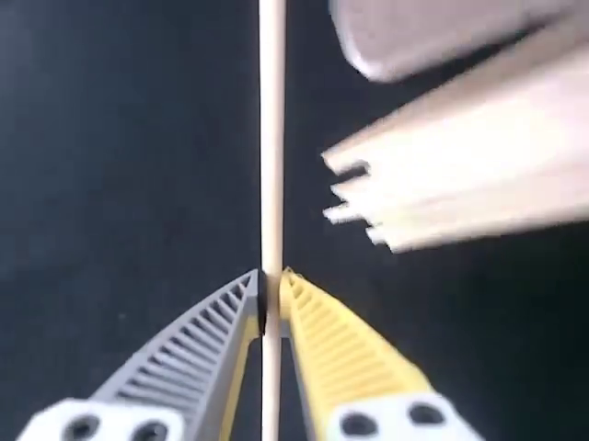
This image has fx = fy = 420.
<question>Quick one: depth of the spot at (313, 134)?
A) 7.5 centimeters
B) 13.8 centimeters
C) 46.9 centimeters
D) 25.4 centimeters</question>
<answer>D</answer>
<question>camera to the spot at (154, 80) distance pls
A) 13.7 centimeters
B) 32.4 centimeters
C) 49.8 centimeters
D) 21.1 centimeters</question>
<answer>B</answer>
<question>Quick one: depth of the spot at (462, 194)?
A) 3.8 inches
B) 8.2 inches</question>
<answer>B</answer>
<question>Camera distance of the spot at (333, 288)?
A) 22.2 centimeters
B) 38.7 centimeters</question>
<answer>A</answer>
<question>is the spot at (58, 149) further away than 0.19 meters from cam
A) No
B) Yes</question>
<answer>B</answer>
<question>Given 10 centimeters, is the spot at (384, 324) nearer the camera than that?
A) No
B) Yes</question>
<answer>A</answer>
